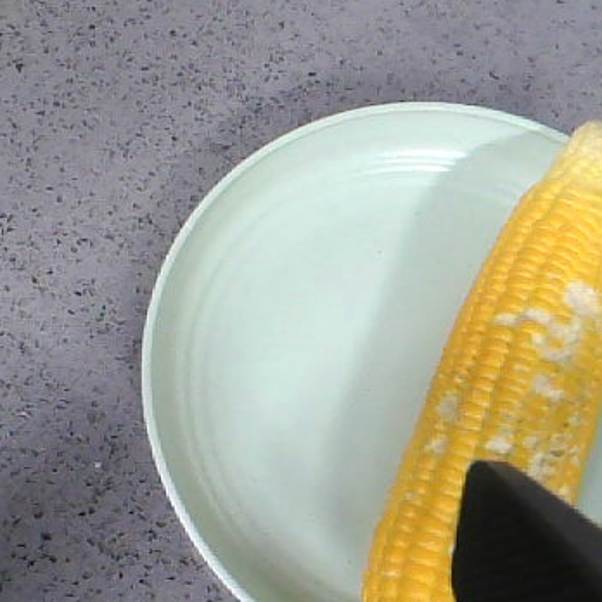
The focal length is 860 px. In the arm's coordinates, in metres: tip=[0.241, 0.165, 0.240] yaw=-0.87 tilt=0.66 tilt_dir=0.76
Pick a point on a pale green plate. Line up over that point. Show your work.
Pale green plate: pixel (256, 353)
Spot straight below the gripper: (208, 543)
Error right in the picture ≈ 0.015 m
Error up in the picture ≈ 0.063 m
Picture right, in the arm's axes = (cos(yaw), sin(yaw)) = (cos(-0.87), sin(-0.87)) = (0.645, -0.764)
Picture up, in the arm's axes = (-sin(yaw), cos(yaw)) = (0.764, 0.645)
Move = error right · picture right + error up · picture up = 0.015 · (0.645, -0.764) + 0.063 · (0.764, 0.645) = (0.058, 0.029) m
Target = tip + move = (0.241, 0.165) + (0.058, 0.029) = (0.299, 0.194) m
Distance to move = √(0.058² + 0.029²) = 0.065 m
Lined up already (within 0.02 m)? 0.065 ≥ 0.02, so no
